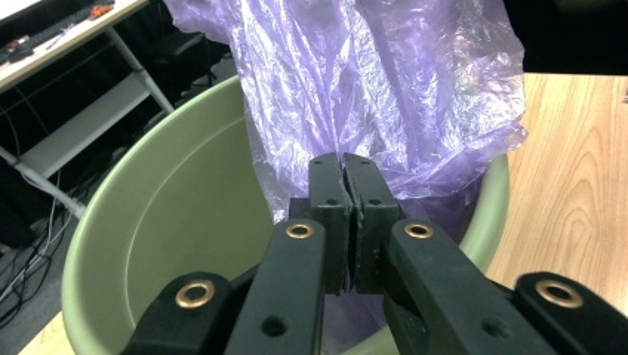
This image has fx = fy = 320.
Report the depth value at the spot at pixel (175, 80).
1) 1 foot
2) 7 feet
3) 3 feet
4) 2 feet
2
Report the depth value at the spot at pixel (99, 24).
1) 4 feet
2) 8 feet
1
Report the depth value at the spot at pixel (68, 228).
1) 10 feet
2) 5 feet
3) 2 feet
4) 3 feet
2
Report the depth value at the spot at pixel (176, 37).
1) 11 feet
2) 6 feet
2
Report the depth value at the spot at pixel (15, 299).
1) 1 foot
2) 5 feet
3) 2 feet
2
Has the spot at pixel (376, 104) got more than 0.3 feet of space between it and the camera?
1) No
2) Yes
2
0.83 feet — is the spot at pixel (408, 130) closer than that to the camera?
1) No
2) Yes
2
